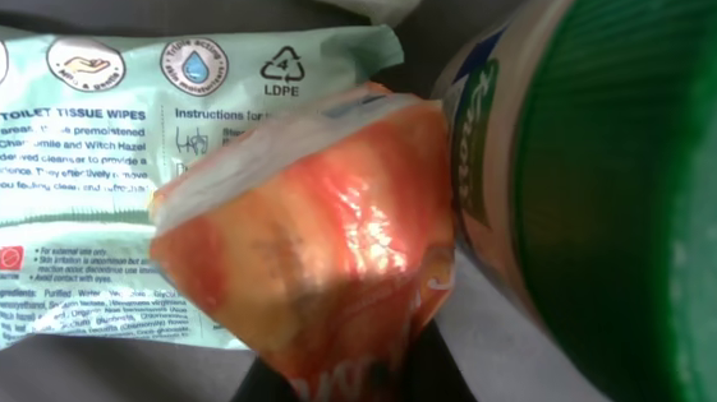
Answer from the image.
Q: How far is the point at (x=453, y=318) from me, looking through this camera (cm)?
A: 11.9 centimeters
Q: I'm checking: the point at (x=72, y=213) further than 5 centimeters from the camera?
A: yes
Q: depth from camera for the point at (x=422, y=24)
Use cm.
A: 10.4 centimeters
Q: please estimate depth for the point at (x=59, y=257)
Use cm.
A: 9.0 centimeters
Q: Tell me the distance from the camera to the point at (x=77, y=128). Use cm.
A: 8.5 centimeters
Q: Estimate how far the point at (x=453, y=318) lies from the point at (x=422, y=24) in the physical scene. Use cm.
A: 8.0 centimeters
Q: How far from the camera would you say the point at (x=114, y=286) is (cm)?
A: 9.2 centimeters
